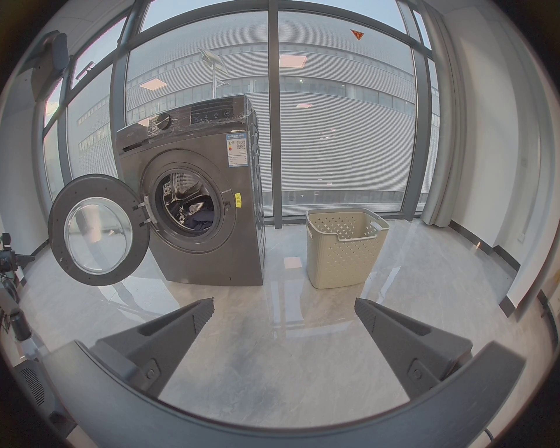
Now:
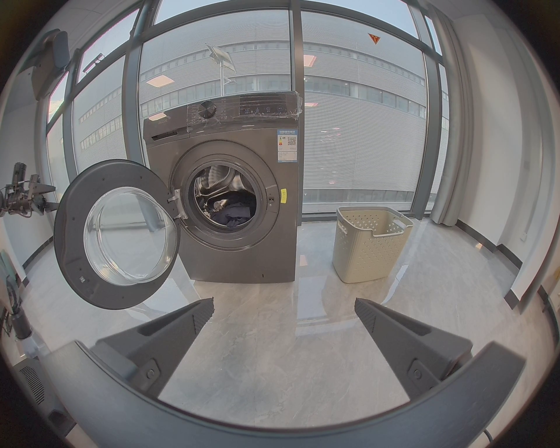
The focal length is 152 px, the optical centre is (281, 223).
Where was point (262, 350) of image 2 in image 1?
[222, 351]
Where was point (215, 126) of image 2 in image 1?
[171, 136]
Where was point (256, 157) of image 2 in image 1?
[209, 163]
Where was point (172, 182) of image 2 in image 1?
[142, 189]
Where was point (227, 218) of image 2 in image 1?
[194, 222]
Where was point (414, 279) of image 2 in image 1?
[395, 285]
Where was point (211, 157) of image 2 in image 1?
[170, 165]
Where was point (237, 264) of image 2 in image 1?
[205, 267]
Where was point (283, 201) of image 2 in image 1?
[238, 205]
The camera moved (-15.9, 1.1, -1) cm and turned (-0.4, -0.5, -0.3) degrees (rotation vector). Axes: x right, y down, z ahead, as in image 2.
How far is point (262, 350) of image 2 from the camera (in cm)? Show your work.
Match in image 1: (222, 351)
Lens distortion: too large to triangulate
Estimated depth ≈ 47.2 cm
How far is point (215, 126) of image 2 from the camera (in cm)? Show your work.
Match in image 1: (171, 136)
Lens distortion: too large to triangulate
Estimated depth ≈ 41.9 cm
